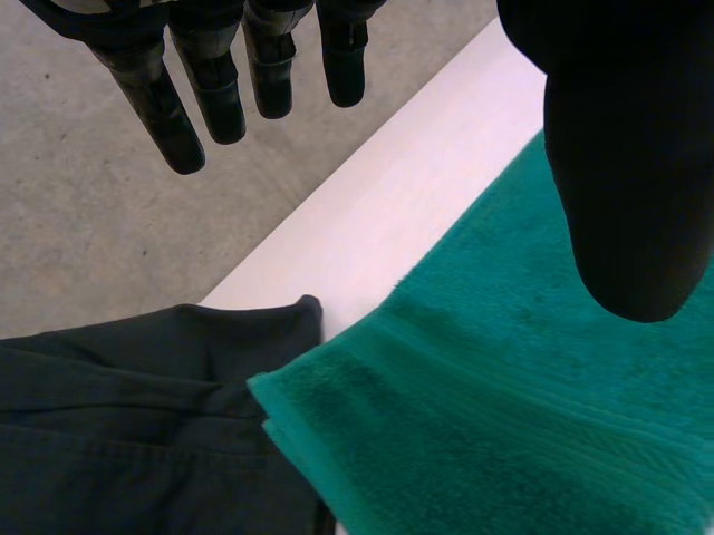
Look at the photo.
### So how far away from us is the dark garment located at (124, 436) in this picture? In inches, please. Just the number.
8.7

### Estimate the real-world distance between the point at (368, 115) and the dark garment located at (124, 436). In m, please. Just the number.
0.617

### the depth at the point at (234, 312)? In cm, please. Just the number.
32.4

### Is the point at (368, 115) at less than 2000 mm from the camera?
yes

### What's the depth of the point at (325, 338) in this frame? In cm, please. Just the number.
33.4

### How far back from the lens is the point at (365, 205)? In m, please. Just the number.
0.489

